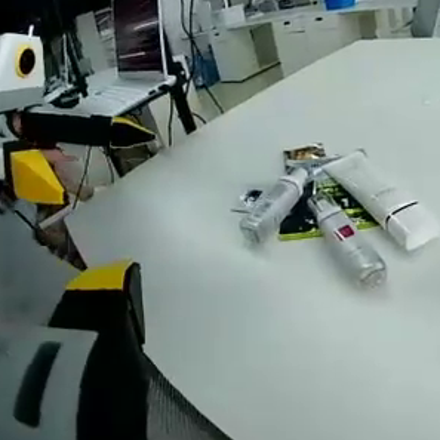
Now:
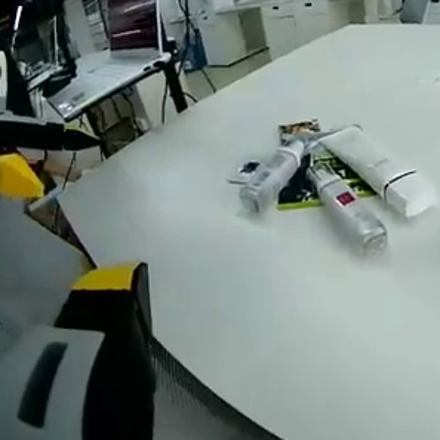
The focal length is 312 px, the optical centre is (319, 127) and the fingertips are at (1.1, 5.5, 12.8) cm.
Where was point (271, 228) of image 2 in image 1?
[272, 260]
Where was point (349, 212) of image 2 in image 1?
[350, 245]
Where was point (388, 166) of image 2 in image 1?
[390, 197]
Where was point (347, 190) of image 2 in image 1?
[347, 222]
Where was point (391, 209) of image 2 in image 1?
[393, 241]
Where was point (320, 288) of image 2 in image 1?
[318, 322]
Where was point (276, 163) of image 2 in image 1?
[277, 193]
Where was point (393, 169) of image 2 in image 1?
[395, 200]
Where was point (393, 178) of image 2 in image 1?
[395, 210]
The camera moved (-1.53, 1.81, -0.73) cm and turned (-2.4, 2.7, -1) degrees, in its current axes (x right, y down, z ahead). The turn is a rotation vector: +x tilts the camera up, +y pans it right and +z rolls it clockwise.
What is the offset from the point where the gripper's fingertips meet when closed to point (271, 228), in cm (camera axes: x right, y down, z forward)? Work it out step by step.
Match in image 1: (272, 260)
Lens distortion: too large to triangulate
Depth ≈ 30.7 cm
Right of the camera ≈ -4.9 cm
Down from the camera ≈ 10.5 cm
From the fingertips = (right, down, depth) − fingertips = (-4.9, 10.5, 30.7) − (1.1, 5.5, 12.8) = (-6.0, 5.0, 17.9) cm
If I closed now, would that point be between the fingertips? no
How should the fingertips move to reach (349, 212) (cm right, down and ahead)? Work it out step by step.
Match in image 1: (350, 245)
Lens distortion: too large to triangulate
Depth ≈ 27.1 cm
Right of the camera ≈ 2.7 cm
Down from the camera ≈ 7.7 cm
From the fingertips = (right, down, depth) − fingertips = (2.7, 7.7, 27.1) − (1.1, 5.5, 12.8) = (1.6, 2.2, 14.3) cm
If I closed now, would that point be between the fingertips? no
